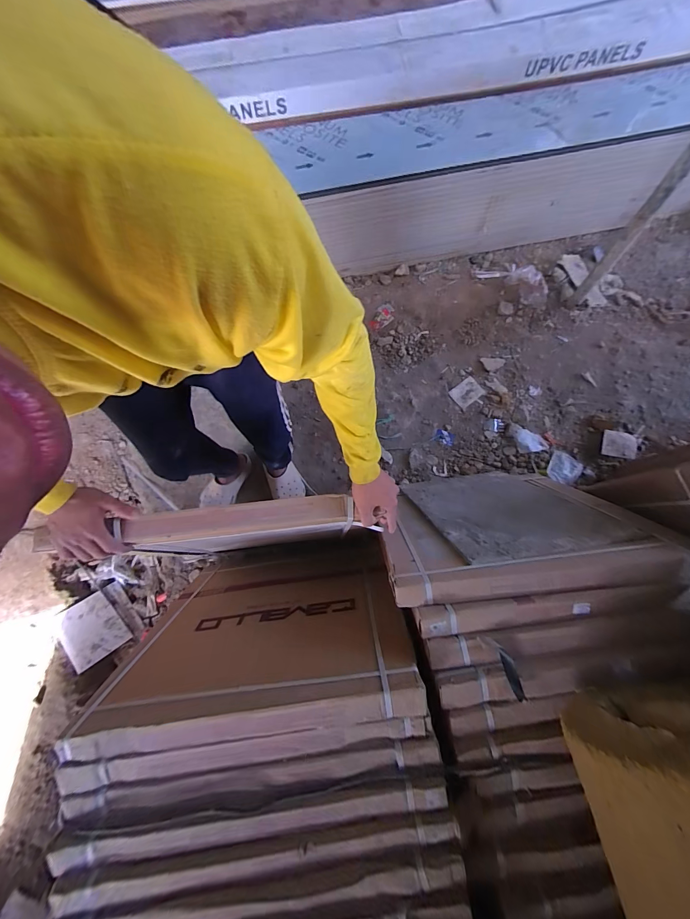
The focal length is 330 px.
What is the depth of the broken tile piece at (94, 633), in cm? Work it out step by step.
Edge pixels: (63, 649), (117, 612)
Physical size ≈ 23.9 cm
Size in pixels = √((117 − 63)² + (649 − 612)²) = 65 px
Depth = focal length × physical size ÷ size in pixels = 330 × 23.9 ÷ 65 = 121.3 cm
